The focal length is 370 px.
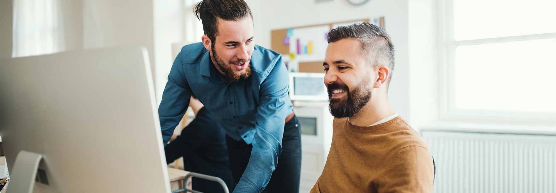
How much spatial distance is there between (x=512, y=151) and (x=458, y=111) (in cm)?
58

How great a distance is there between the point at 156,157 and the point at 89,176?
0.21m

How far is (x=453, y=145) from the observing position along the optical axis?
274cm

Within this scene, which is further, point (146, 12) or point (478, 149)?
point (146, 12)

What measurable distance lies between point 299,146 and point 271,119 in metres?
0.52

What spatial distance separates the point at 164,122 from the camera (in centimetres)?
148

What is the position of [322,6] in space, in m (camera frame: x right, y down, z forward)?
(0.38, -0.78, 3.20)

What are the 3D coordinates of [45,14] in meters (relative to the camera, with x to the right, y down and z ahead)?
(-2.59, -0.91, 4.09)

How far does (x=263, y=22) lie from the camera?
11.8 feet

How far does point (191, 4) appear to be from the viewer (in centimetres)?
426

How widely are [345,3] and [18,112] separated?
263 cm

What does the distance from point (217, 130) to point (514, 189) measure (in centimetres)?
208

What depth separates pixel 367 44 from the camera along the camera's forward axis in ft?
3.40

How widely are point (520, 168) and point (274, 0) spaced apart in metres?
2.41

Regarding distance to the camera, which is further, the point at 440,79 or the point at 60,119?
the point at 440,79

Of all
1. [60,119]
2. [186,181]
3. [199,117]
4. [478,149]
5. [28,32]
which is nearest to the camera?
[60,119]

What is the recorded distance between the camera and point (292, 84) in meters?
2.88

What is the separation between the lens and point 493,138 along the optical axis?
8.46 ft

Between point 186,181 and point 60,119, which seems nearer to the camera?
point 60,119

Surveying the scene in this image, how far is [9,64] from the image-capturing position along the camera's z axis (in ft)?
2.82

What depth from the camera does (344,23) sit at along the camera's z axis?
3082mm

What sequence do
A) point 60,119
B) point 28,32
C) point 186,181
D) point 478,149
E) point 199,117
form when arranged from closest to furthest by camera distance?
point 60,119, point 186,181, point 199,117, point 478,149, point 28,32

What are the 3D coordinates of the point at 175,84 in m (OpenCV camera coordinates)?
(-0.43, -0.05, 1.53)
